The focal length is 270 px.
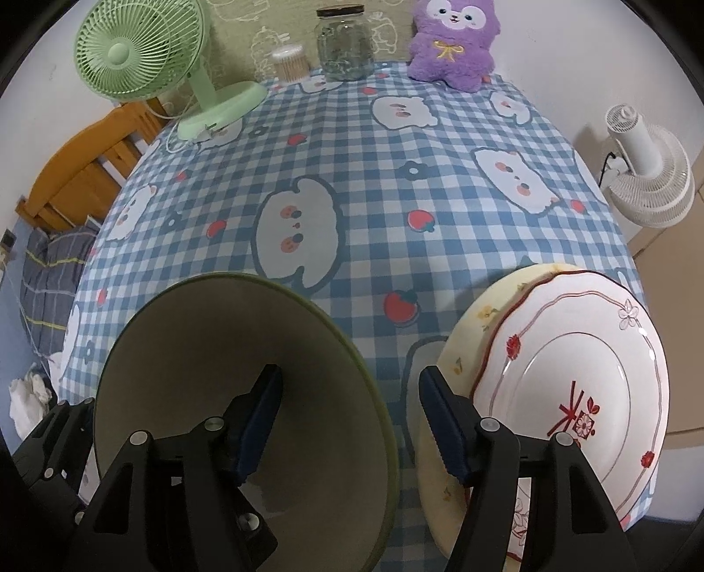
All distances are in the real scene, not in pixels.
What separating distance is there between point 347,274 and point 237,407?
0.429 feet

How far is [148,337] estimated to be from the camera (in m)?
0.096

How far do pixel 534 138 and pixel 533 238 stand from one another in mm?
192

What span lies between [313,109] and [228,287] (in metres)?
0.328

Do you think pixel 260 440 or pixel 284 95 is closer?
pixel 260 440

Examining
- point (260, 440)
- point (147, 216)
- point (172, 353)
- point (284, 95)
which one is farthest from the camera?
point (284, 95)

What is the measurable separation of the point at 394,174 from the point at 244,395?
0.735 feet

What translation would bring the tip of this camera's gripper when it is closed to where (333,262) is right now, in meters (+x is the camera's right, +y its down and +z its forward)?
(-0.014, -0.067, 0.072)

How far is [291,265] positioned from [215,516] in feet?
0.592

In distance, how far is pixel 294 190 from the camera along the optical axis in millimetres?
236

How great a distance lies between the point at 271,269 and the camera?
205mm

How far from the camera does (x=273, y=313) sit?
92 millimetres

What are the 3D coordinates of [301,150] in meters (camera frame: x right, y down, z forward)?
(-0.053, -0.166, 0.261)

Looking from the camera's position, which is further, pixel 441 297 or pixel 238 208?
pixel 238 208

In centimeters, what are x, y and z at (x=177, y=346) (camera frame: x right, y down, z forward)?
(-7.8, 2.0, 10.4)

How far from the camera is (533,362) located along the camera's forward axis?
13.0 cm

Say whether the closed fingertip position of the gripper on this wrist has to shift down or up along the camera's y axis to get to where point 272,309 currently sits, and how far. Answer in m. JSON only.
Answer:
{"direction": "up", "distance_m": 0.034}

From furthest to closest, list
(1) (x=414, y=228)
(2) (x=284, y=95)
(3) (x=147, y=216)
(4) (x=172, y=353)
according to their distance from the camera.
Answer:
(2) (x=284, y=95), (3) (x=147, y=216), (1) (x=414, y=228), (4) (x=172, y=353)

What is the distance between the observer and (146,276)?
22.2 centimetres

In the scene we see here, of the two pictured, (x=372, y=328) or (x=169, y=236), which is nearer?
(x=372, y=328)

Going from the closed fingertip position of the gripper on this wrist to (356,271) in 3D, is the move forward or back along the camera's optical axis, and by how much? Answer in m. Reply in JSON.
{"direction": "forward", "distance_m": 0.067}

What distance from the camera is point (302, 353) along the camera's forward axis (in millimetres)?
95

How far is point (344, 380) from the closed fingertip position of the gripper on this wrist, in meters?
0.046

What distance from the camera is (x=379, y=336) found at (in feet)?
0.577

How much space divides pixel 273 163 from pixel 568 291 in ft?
0.948

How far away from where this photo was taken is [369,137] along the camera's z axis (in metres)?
0.259

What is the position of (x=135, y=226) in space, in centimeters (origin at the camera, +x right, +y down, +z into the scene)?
(-27.5, -9.6, 25.6)
